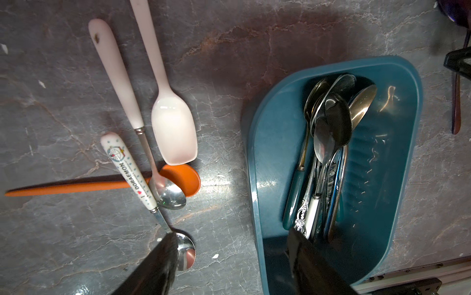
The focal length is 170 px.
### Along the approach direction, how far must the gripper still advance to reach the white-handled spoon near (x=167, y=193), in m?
0.072

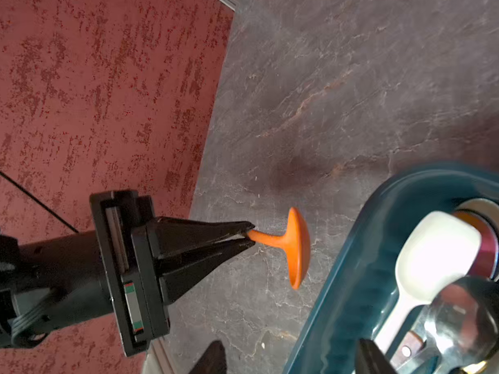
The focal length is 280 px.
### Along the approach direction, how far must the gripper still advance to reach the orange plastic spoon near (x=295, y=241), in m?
0.072

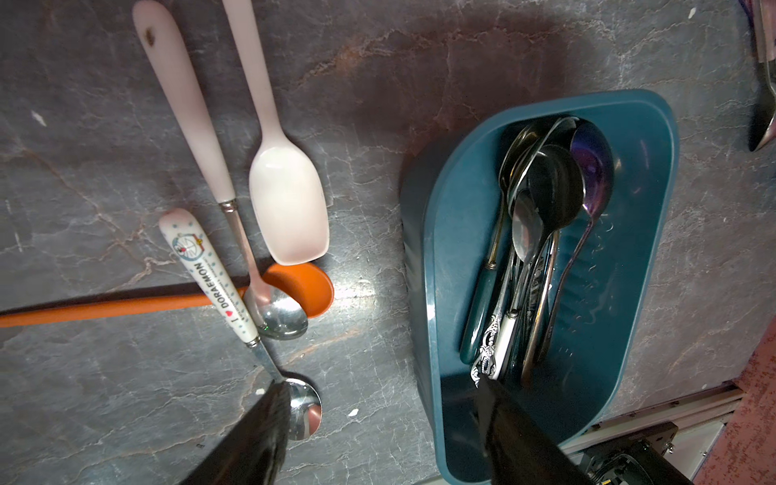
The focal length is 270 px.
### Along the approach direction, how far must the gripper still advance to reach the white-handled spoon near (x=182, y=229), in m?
0.054

